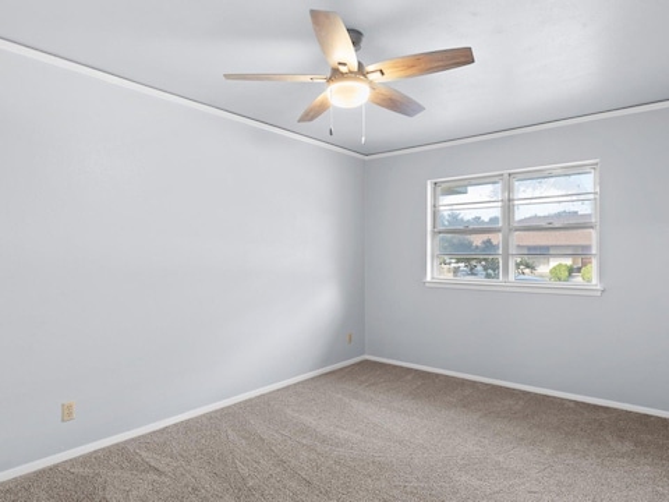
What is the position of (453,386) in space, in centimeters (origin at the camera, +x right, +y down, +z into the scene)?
(116, 132, 418)

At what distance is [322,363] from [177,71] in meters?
3.14

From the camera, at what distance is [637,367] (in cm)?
351

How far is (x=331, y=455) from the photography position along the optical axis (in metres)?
2.81

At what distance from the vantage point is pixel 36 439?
257 centimetres

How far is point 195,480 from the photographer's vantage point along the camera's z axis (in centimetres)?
249

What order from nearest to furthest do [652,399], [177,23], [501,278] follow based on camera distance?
[177,23]
[652,399]
[501,278]

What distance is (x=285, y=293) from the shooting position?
4.21 metres

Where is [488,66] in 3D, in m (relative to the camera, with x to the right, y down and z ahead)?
(0.99, -1.19, 2.78)

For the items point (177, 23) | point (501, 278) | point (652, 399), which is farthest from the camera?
point (501, 278)

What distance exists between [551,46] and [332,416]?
299 cm

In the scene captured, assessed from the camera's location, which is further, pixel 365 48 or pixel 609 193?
pixel 609 193

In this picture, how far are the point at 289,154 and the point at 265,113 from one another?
0.62 meters

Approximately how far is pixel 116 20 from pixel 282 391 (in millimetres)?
3154

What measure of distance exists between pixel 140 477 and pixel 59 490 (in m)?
0.41

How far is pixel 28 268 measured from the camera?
2.55 meters

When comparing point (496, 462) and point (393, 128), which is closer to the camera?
point (496, 462)

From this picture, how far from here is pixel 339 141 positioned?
4.61 meters

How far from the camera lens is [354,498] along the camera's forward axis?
7.61ft

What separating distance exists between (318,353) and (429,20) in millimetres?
3369

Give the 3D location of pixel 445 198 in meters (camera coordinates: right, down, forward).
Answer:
(1.23, -0.58, 4.79)

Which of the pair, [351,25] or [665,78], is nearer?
[351,25]

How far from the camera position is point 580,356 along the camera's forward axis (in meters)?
3.79
